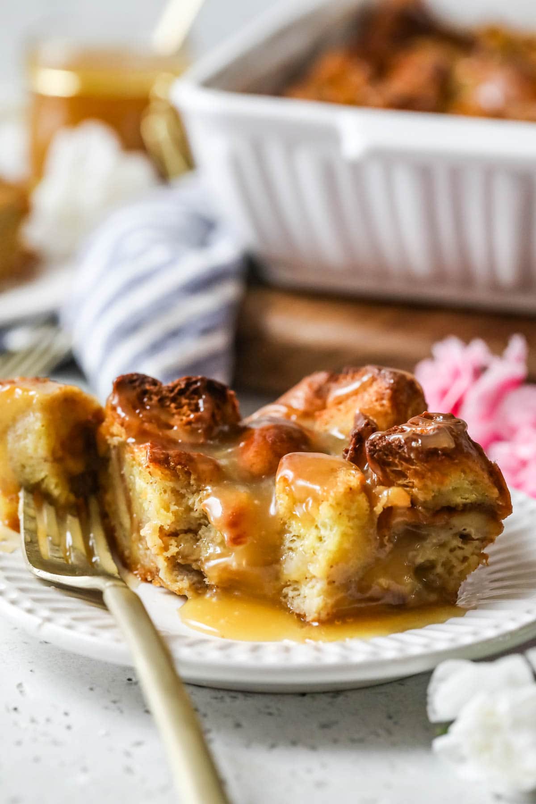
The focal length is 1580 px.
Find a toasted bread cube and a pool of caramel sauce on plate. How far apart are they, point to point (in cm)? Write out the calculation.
Toasted bread cube: pixel (322, 533), depth ~ 41.8 cm
Pool of caramel sauce on plate: pixel (296, 630), depth ~ 41.7 cm
Difference across the image ~ 2.6 cm
Depth difference = 41.8 - 41.7 = 0.1 cm
Total distance = sqrt(difference across the image**2 + depth difference**2) = sqrt(2.6**2 + 0.1**2) = 2.6 cm
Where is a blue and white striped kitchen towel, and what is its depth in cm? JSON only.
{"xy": [157, 291], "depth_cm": 67.2}
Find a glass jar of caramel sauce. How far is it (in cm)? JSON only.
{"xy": [91, 90], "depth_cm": 84.7}
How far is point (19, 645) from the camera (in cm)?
43.8
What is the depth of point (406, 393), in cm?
46.9
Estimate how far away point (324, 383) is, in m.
0.485
